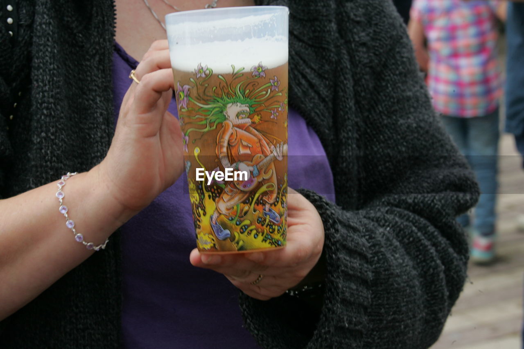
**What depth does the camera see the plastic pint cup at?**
65.5 centimeters

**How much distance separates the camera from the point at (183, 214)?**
79.5 centimeters

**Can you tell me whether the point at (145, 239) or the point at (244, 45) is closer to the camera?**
The point at (244, 45)

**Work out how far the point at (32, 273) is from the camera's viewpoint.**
72.4 centimeters

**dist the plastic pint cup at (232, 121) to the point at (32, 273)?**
20.4 centimeters

